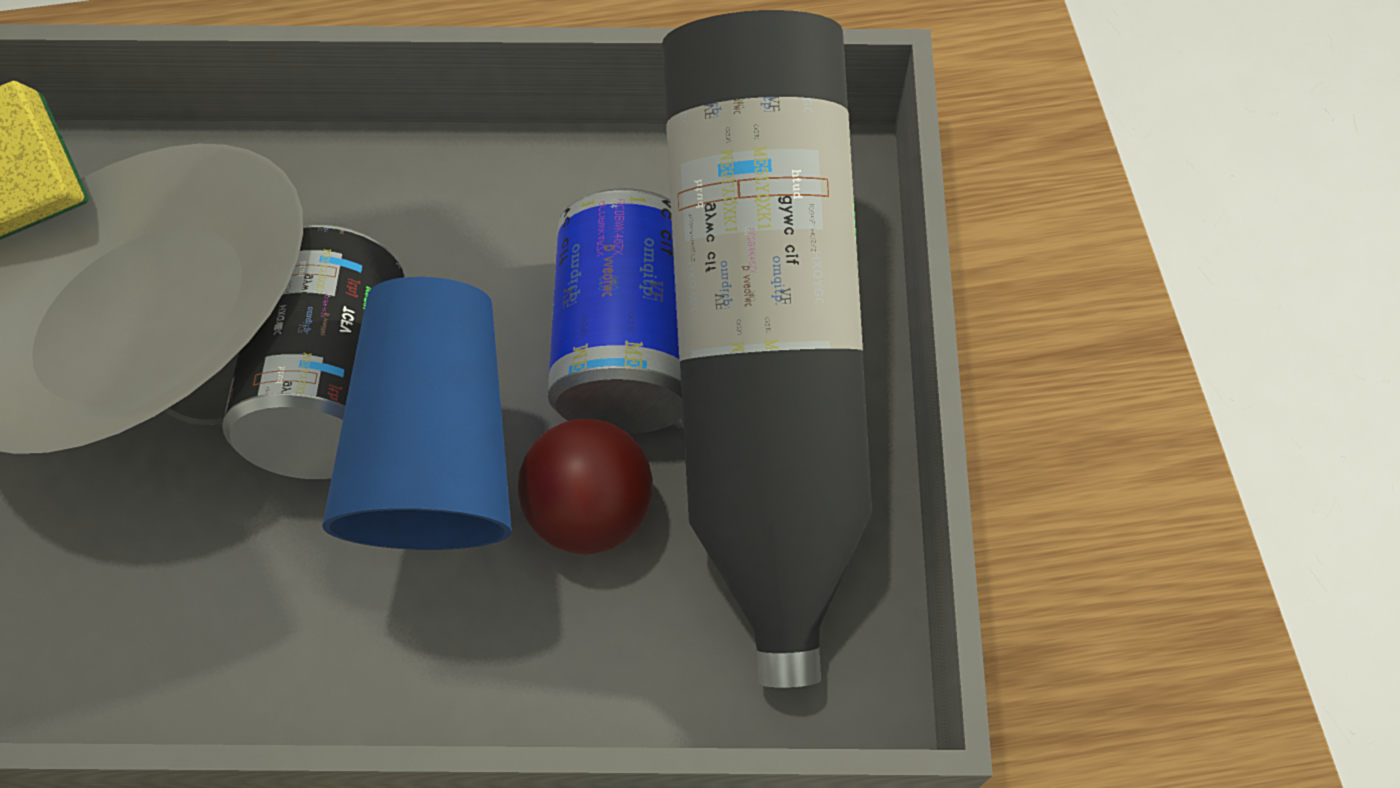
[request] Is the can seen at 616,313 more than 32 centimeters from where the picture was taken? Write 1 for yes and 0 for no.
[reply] 1
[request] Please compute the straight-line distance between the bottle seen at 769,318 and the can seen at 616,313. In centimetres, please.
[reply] 9.1 centimeters
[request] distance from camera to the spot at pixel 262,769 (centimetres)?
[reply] 57.6 centimeters
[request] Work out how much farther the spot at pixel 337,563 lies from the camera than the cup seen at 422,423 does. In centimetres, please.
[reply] 10.4 centimeters
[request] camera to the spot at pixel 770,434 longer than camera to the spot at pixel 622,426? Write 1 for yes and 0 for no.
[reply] 0
